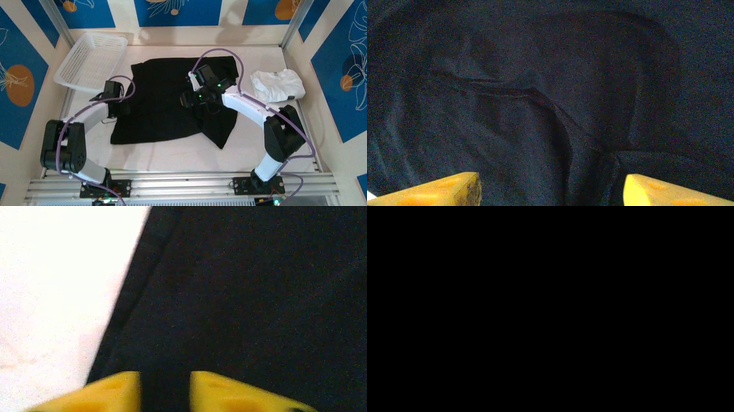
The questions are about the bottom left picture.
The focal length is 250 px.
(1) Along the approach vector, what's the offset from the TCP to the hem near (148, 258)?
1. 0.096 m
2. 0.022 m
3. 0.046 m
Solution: 3
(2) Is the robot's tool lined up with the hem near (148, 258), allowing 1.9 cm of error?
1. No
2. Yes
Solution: 1
